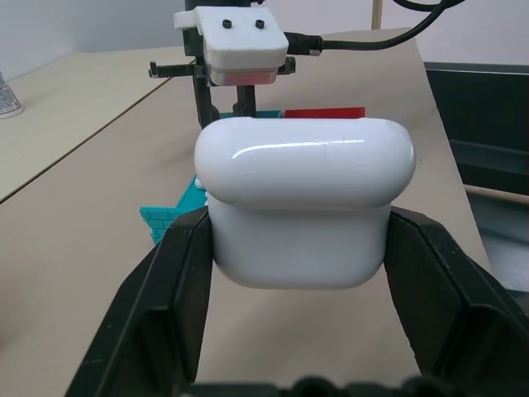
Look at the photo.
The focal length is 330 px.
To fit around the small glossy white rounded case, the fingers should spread 2 inches.
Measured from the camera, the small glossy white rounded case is 3 inches away.
